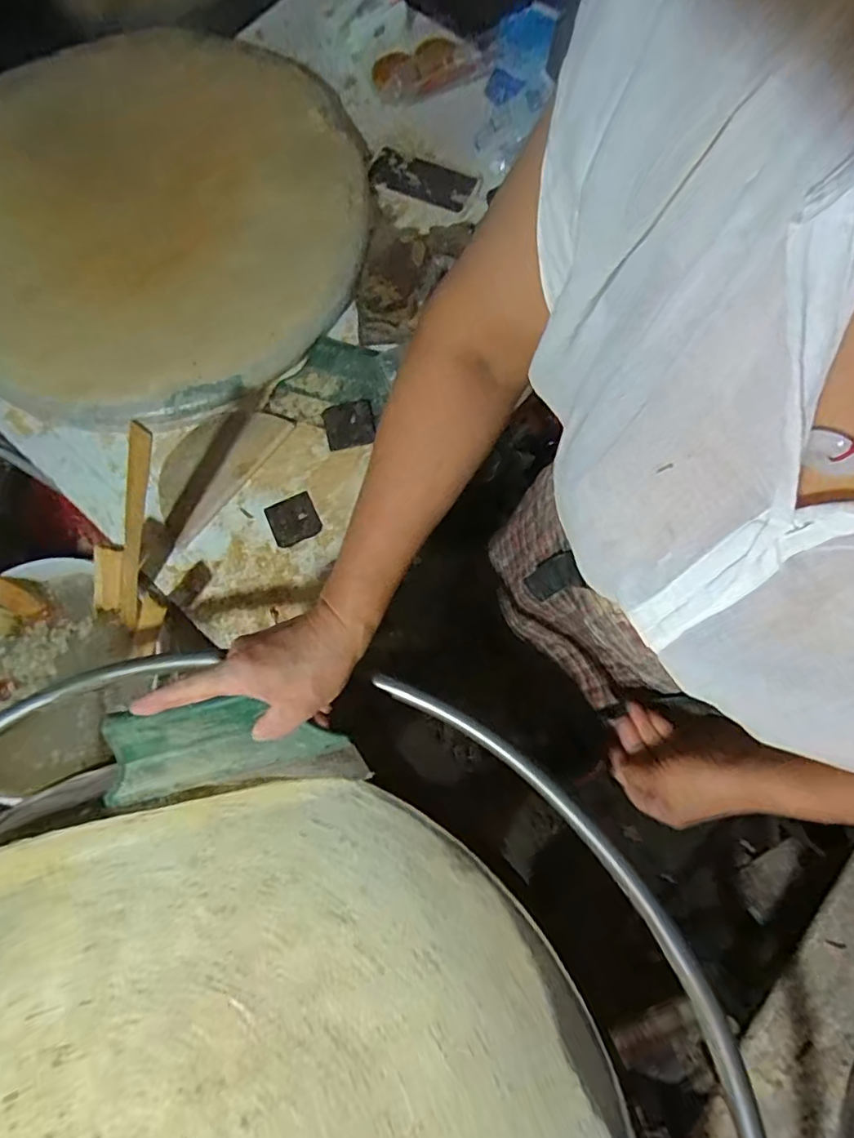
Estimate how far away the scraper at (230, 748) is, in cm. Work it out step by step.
Edges: (104, 801), (367, 766)
Real size ≈ 19.9 cm
Size in pixels = √((367 − 104)² + (801 − 766)²) = 265 px
Focal length ≈ 580 px
Depth = focal length × real size ÷ size in pixels = 580 × 19.9 ÷ 265 = 43.6 cm
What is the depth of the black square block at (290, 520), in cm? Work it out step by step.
Edges: (271, 532), (317, 511)
Real size ≈ 6.5 cm
Size in pixels = √((317 − 271)² + (532 − 511)²) = 51 px
Depth = focal length × real size ÷ size in pixels = 580 × 6.5 ÷ 51 = 73.9 cm
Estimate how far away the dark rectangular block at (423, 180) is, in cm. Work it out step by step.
Edges: (371, 162), (471, 196)
Real size ≈ 15.8 cm
Size in pixels = √((471 − 371)² + (196 − 162)²) = 106 px
Depth = focal length × real size ÷ size in pixels = 580 × 15.8 ÷ 106 = 86.5 cm
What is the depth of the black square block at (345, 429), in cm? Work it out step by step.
Edges: (323, 428), (375, 418)
Real size ≈ 7.0 cm
Size in pixels = √((375 − 323)² + (428 − 418)²) = 53 px
Depth = focal length × real size ÷ size in pixels = 580 × 7.0 ÷ 53 = 76.6 cm
